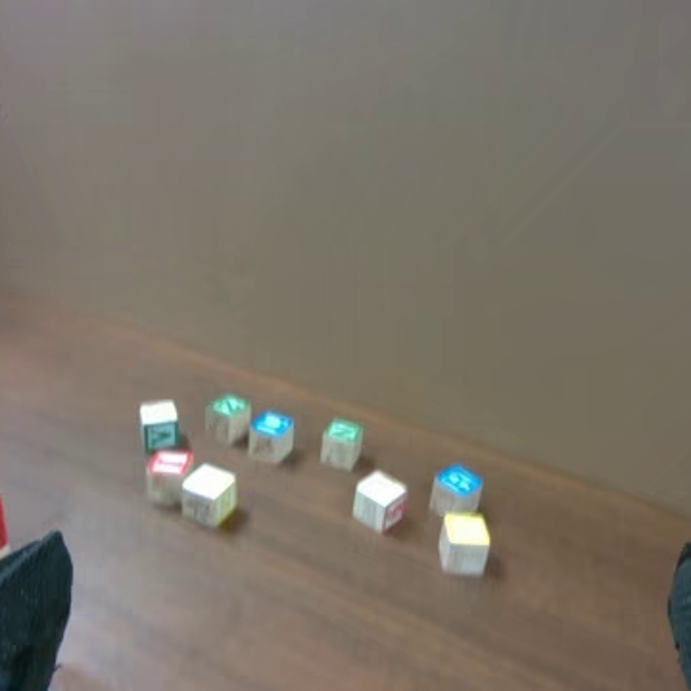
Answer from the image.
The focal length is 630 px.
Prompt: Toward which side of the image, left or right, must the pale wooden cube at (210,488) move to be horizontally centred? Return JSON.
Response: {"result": "right"}

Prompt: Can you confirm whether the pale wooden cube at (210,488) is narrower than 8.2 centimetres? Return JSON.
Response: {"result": true}

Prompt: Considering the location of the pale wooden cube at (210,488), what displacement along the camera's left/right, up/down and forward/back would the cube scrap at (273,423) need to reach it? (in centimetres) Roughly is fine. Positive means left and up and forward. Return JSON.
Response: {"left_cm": 3, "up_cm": -4, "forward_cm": -9}

